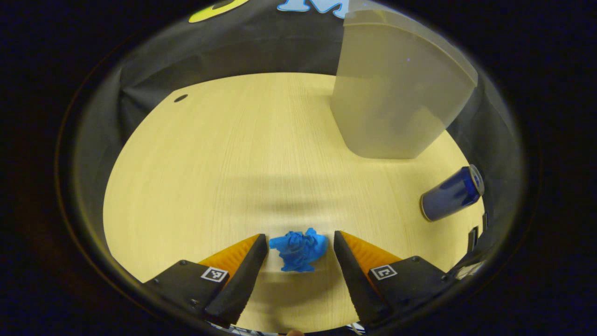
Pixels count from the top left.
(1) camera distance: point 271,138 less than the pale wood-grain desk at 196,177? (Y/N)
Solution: N.
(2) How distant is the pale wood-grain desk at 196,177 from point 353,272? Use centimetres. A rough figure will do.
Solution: 23 cm.
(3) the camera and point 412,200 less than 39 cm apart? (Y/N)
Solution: Y.
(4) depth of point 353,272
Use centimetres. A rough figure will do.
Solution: 7 cm.
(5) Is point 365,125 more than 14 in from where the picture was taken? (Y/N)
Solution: N.
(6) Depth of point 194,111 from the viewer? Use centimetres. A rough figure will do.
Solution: 29 cm.
